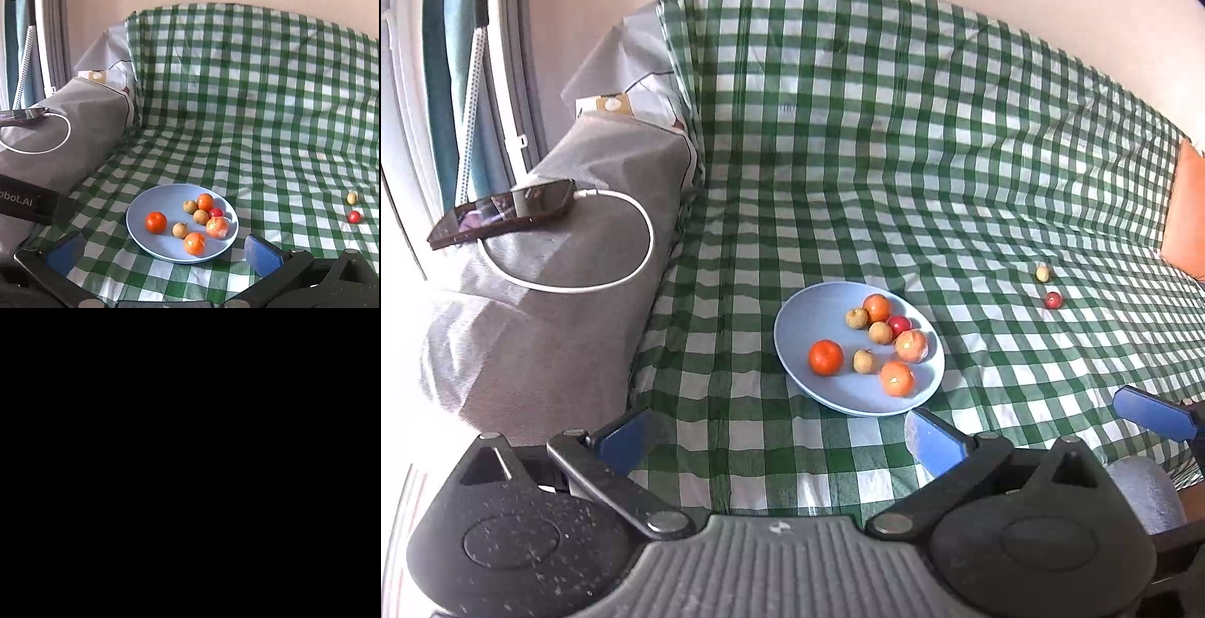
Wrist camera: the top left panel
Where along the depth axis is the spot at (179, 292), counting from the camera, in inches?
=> 11.8 in.
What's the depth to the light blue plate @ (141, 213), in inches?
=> It's 16.4 in away.
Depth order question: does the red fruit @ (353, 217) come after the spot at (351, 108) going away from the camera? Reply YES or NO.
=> NO.
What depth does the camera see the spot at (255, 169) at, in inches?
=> About 23.6 in.
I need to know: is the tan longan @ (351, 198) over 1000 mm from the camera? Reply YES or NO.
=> NO.
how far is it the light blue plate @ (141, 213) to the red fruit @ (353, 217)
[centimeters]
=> Around 45.2 cm, point to point.
